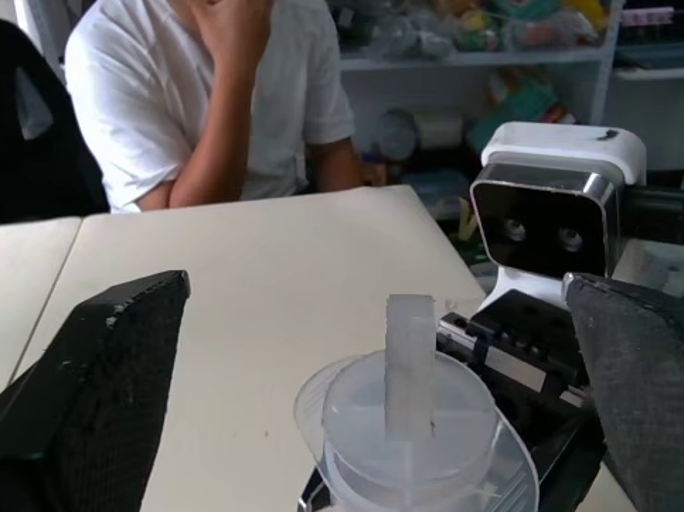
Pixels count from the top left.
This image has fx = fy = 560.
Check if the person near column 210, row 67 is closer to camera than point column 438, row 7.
yep
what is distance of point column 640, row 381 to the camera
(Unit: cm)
approximately 8.1 cm
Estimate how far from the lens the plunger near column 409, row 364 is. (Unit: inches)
approximately 4.3 in
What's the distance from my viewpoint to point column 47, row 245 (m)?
approximately 0.578 m
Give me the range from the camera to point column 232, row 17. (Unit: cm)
approximately 71.3 cm
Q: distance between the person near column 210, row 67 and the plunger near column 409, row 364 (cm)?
approximately 77.9 cm
